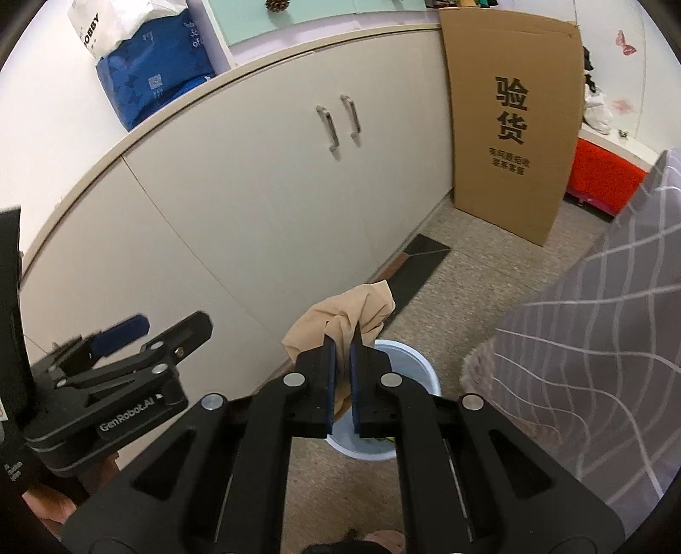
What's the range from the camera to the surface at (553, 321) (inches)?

7.3 inches.

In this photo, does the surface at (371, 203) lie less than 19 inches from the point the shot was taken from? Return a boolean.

False

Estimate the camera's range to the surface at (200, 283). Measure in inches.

17.3 inches.

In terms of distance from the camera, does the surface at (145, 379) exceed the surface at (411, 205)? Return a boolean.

False

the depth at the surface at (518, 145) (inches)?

25.3 inches.

